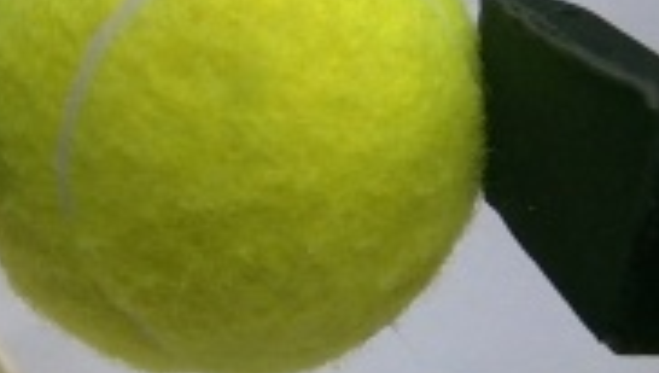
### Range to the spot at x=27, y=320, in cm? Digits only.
31.0

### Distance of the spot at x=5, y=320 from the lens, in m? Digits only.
0.307

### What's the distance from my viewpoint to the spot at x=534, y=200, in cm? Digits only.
9.6

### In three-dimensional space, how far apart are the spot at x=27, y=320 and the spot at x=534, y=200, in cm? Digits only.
26.4

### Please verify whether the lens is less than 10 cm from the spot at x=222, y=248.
yep

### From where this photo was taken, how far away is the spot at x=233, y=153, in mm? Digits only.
68

